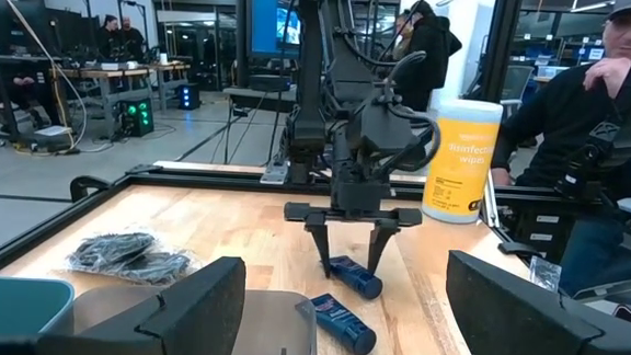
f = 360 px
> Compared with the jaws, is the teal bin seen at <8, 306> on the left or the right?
left
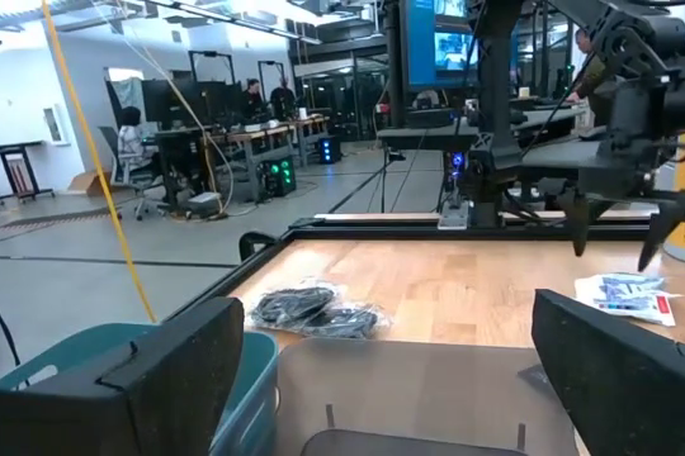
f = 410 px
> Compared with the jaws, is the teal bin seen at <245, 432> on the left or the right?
left
